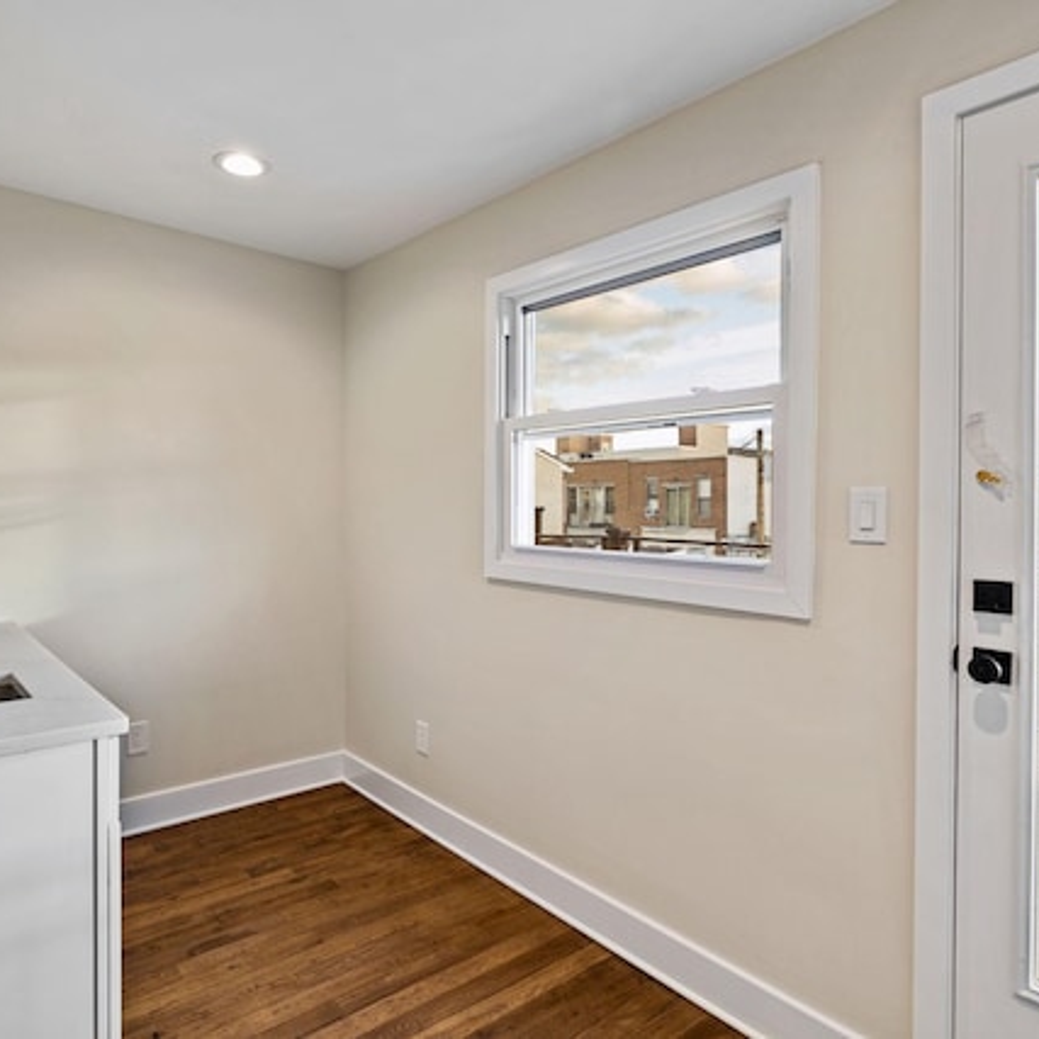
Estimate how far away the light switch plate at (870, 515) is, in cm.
162.9
